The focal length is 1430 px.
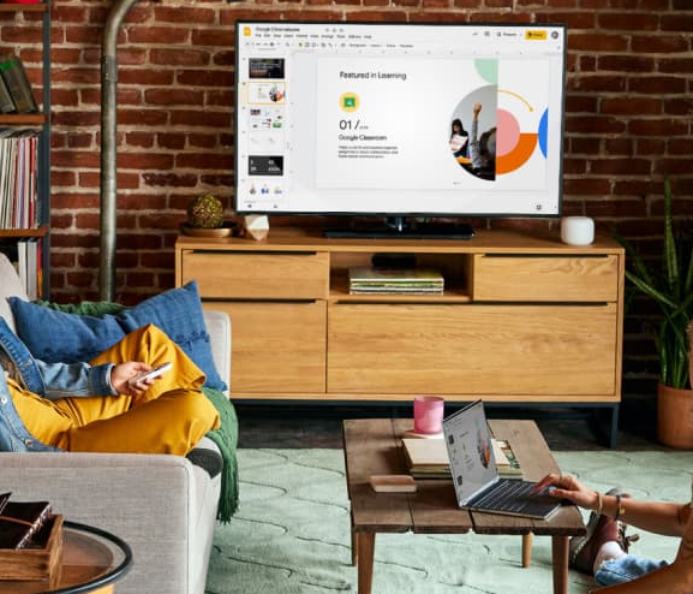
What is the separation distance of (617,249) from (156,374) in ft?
6.54

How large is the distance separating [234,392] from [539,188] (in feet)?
4.39

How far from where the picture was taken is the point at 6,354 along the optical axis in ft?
11.6

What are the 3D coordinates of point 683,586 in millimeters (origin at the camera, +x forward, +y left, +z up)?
(2664, -619, -530)

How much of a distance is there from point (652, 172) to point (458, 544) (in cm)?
208

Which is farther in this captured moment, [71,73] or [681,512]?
[71,73]

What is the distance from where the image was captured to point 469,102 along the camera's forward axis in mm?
5160

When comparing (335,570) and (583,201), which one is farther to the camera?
(583,201)

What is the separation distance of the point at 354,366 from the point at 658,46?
1.69 m

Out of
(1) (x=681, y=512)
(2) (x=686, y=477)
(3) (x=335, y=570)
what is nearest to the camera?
(1) (x=681, y=512)

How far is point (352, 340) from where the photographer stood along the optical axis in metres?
5.04

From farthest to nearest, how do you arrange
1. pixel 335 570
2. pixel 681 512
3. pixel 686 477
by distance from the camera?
pixel 686 477 → pixel 335 570 → pixel 681 512

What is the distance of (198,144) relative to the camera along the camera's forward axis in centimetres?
539

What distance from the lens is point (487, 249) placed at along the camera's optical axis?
500cm

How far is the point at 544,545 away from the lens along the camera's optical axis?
402 centimetres

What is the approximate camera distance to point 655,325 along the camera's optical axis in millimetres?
5518

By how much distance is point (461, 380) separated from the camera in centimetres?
507

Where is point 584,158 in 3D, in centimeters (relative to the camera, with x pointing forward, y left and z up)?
(547, -91, 53)

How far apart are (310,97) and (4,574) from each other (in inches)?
123

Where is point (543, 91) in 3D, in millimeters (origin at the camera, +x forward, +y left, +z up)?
(5170, -711, 740)

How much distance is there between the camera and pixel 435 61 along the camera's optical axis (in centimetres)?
513

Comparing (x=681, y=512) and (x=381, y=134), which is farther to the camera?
(x=381, y=134)

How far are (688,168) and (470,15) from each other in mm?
1022
